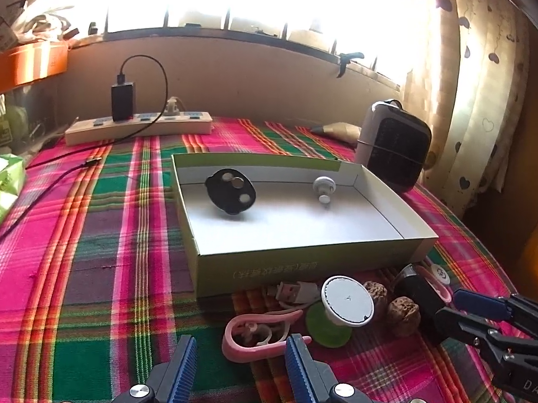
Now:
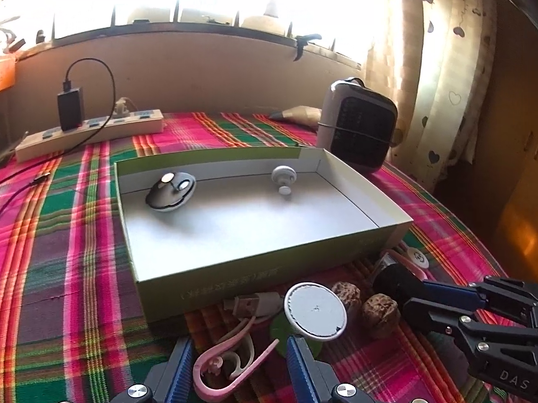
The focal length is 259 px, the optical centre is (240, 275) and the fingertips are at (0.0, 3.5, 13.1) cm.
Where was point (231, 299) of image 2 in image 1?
[275, 285]
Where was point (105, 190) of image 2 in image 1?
[157, 179]
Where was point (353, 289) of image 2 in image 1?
[381, 288]
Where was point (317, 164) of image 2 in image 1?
[354, 178]
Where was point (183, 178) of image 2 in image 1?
[236, 177]
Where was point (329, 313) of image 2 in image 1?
[359, 304]
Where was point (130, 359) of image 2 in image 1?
[177, 327]
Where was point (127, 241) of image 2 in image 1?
[187, 223]
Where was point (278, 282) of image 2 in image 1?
[317, 277]
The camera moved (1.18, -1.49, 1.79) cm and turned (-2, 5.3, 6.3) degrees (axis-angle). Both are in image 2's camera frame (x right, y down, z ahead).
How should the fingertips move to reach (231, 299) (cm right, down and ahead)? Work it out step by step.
Match in image 1: (275, 285)
Lens distortion: small
Corrected for the turn = (275, 285) rotated by (2, -5.3, -6.3) degrees = (251, 273)
Parallax in y = 273 - 299 = -26 px
Pixels from centre = 273 - 275 = -2 px
Depth = (focal length * move down - pixels from centre * move ahead) / parallax = (259 * (-1.49) - (-2) * 1.79) / (-26) = (-385.91 - (-3.58)) / (-26) = -382.33 / (-26) = 14.7 cm
Right of the camera = (x - centre x) * depth / focal length = (231 - 240) * 14.7 / 259 = -0.5 cm
Down from the camera = (y - centre y) * depth / focal length = (299 - 275) * 14.7 / 259 = 1.4 cm
Offset = (right, down, depth) - fingertips = (-0.5, 1.4, 14.7) - (0.0, 3.5, 13.1) = (-0.5, -2.1, 1.6) cm
Is that point where the fingertips would close? no
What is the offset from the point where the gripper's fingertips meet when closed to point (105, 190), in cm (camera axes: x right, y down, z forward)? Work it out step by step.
Match in image 1: (157, 179)
Lens distortion: too large to triangulate
Estimated depth ≈ 21.9 cm
Right of the camera ≈ -13.2 cm
Down from the camera ≈ -8.4 cm
Offset = (right, down, depth) - fingertips = (-13.2, -8.4, 21.9) - (0.0, 3.5, 13.1) = (-13.2, -11.9, 8.8) cm
Is that point where the fingertips would close? no
